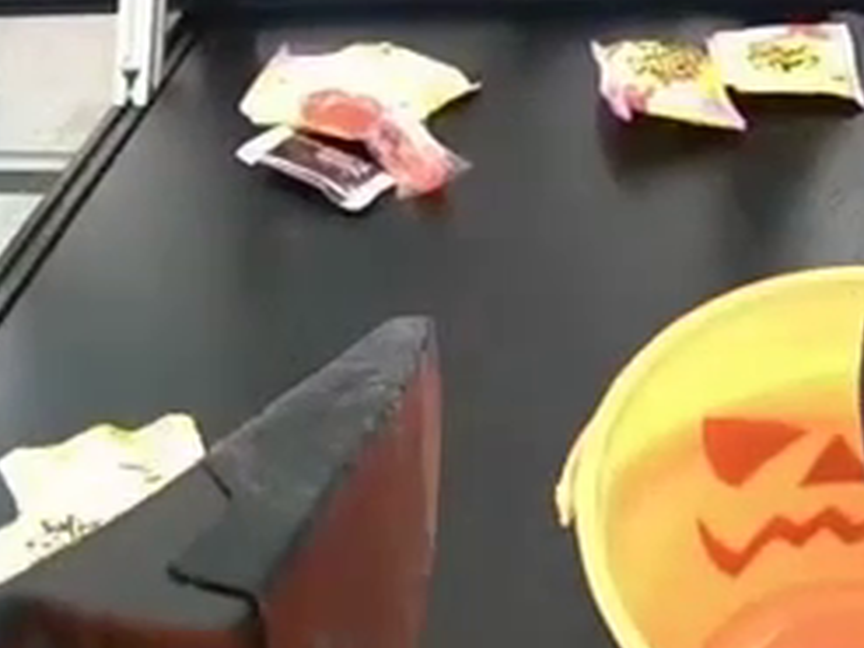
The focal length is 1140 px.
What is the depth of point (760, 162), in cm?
53.3
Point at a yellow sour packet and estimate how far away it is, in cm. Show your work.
Location: (774, 57)
Edges: (718, 64), (855, 64)
Size in pixels = 855 - 718 = 137 px
Real size: about 6.9 cm
Distance = focal length * real size / size in pixels = 1140 * 6.9 / 137 = 57.4 cm
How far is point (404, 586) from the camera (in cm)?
8.9
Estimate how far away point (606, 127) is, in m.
0.566
